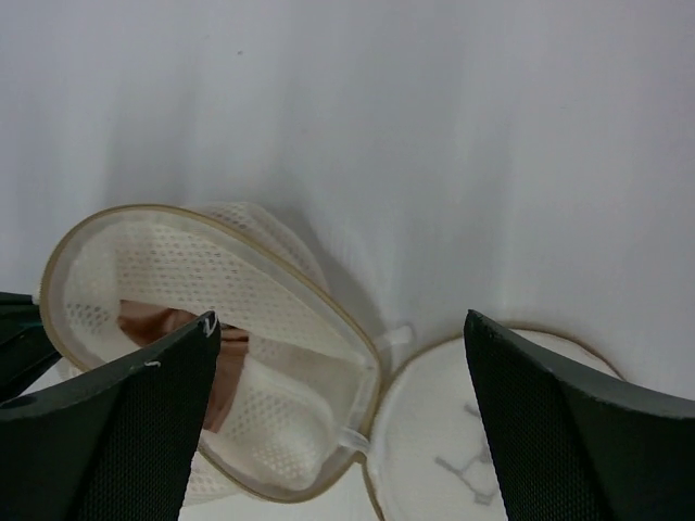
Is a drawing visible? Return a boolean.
true

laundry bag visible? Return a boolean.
true

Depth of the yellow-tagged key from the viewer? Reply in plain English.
I'd need a view that shows the yellow-tagged key, and this one doesn't.

